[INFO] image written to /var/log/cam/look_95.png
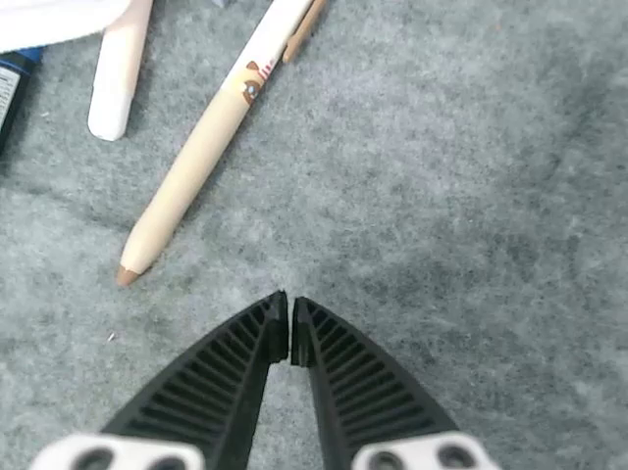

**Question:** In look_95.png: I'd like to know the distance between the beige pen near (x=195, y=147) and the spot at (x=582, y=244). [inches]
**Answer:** 5.2 inches.

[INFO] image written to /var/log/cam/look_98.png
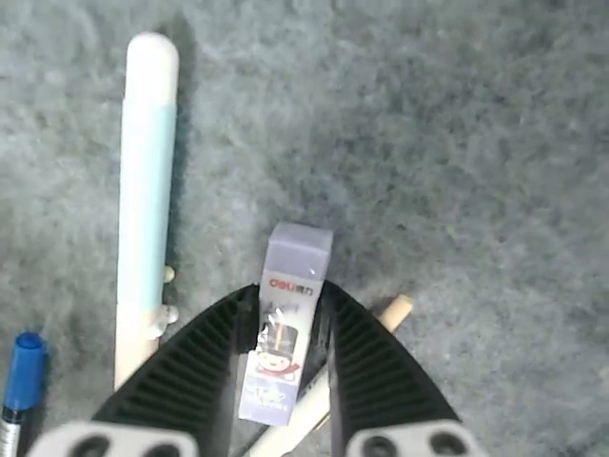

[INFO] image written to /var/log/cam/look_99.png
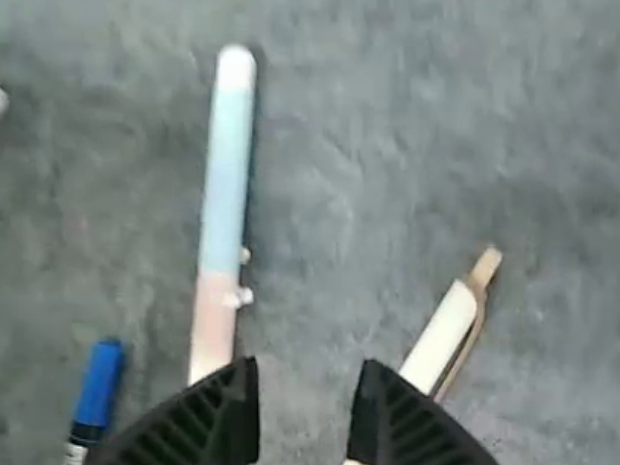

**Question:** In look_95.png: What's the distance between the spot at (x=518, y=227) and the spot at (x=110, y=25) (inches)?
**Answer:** 6.2 inches.

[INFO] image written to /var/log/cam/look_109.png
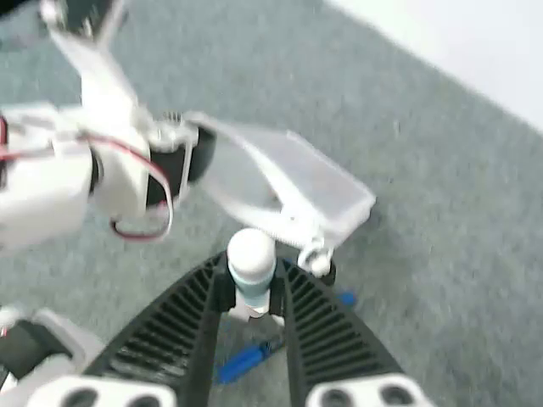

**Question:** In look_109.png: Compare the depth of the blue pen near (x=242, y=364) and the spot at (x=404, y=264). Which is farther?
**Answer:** The spot at (x=404, y=264).

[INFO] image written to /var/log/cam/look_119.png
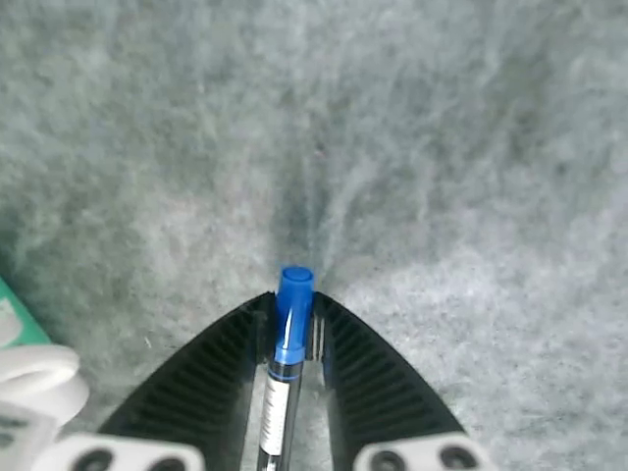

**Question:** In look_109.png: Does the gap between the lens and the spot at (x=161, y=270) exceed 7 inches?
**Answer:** Yes.

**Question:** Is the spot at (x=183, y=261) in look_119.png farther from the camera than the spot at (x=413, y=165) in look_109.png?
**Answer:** No.

